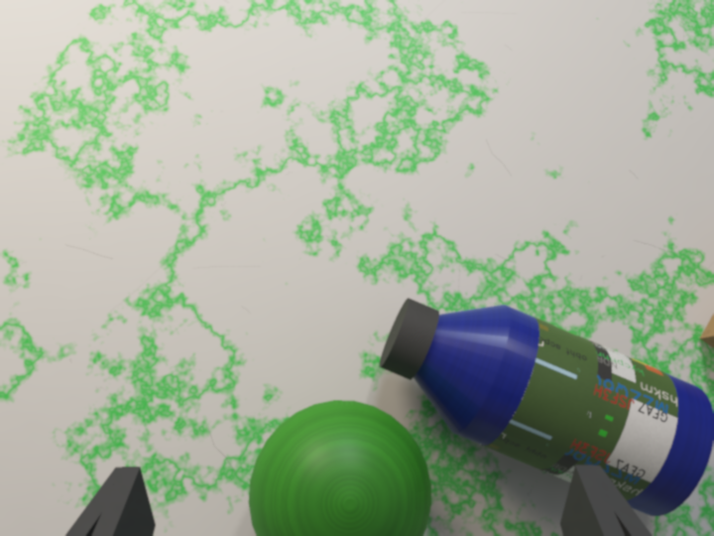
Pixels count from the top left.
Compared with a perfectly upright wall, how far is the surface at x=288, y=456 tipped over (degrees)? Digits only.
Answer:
41
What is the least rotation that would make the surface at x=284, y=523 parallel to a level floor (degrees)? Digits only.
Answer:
39
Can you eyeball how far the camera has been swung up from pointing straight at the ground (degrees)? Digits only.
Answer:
14
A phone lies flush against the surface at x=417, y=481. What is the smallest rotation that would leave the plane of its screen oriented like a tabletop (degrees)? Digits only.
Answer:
50
